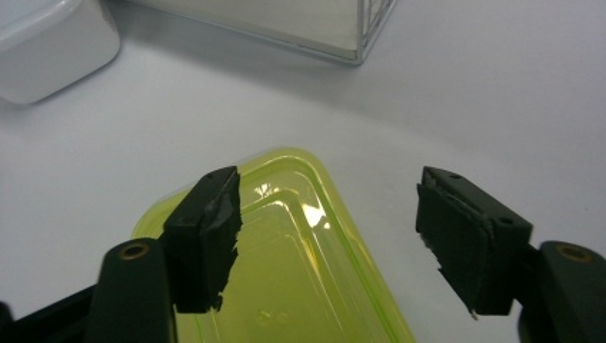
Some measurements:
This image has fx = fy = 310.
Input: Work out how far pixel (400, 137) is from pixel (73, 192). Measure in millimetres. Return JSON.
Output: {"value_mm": 254}
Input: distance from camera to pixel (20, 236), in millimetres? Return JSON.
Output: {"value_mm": 233}
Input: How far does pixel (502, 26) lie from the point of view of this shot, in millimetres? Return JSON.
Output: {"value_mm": 243}
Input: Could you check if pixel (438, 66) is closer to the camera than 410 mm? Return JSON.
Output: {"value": true}
